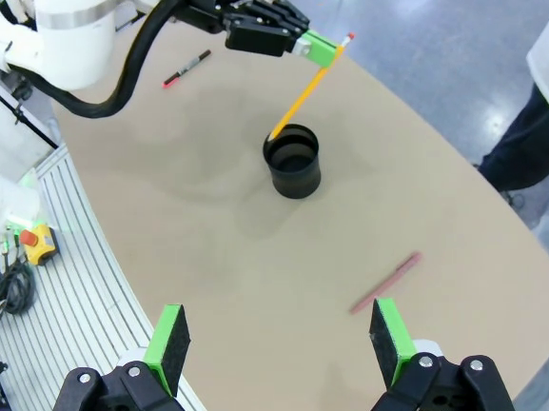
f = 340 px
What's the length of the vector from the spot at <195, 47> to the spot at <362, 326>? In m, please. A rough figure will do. 0.69 metres.
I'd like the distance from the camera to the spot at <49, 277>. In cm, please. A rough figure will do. 75 centimetres.
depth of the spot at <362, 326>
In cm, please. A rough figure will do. 48 centimetres.
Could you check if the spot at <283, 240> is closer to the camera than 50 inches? Yes.
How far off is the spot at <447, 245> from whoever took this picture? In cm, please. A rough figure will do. 50 centimetres.
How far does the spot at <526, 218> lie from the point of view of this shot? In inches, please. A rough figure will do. 53 inches.
